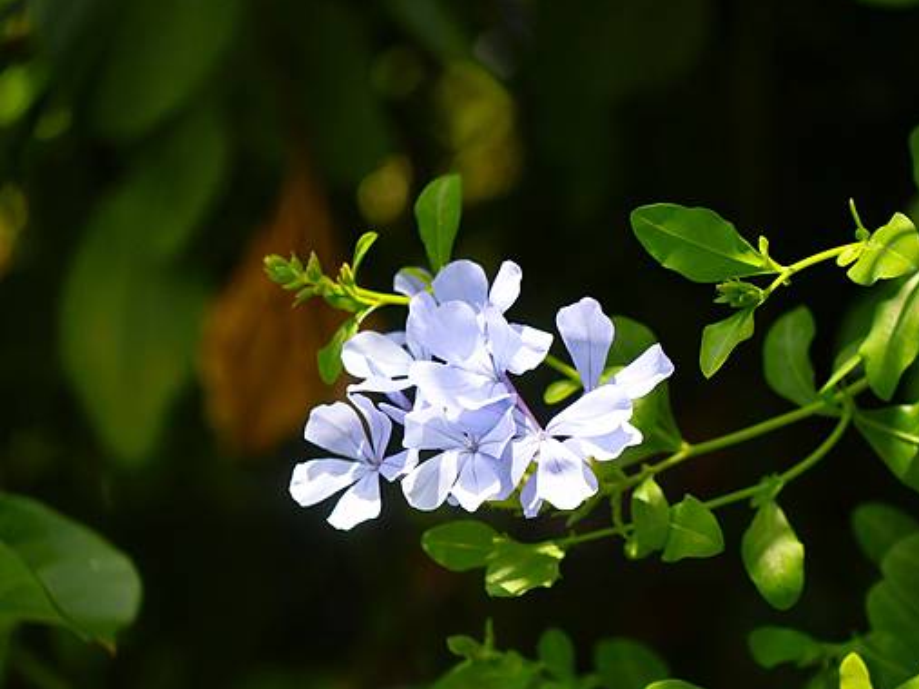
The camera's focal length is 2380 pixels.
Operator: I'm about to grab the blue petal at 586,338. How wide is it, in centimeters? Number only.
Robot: 1.0
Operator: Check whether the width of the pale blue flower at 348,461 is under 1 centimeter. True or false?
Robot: False.
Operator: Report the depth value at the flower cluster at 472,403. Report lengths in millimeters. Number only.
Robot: 427
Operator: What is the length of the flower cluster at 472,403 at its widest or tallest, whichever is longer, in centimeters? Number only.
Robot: 6.7
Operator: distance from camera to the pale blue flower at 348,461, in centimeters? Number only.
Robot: 45.4
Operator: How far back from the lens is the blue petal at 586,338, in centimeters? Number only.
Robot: 44.2
